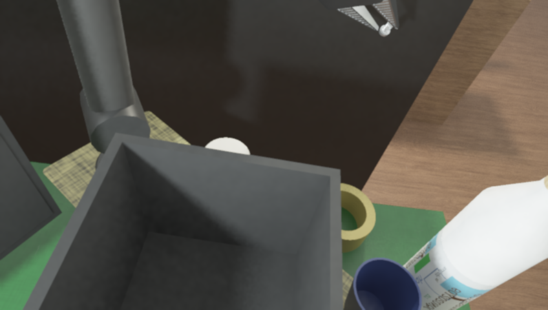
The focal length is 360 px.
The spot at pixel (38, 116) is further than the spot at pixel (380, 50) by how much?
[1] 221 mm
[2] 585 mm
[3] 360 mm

[1] 221 mm

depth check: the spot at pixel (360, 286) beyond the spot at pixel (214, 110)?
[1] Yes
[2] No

[2] No

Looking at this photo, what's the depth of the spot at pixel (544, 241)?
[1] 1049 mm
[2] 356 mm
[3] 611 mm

[2] 356 mm

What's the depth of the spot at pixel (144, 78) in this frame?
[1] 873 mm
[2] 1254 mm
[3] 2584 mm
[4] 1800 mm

[1] 873 mm

